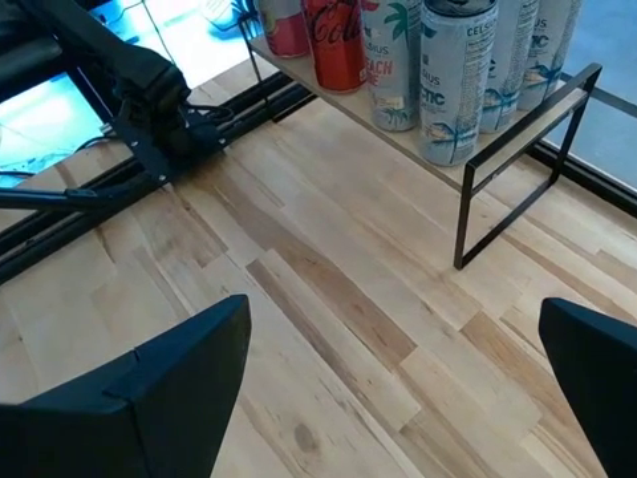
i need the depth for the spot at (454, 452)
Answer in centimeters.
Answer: 40.4 cm
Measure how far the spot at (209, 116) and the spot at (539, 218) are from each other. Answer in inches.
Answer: 21.4 in
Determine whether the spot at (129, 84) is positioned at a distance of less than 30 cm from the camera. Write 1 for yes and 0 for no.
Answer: 0
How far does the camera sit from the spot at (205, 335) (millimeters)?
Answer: 83 mm
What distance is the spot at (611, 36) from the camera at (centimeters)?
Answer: 203.5 cm
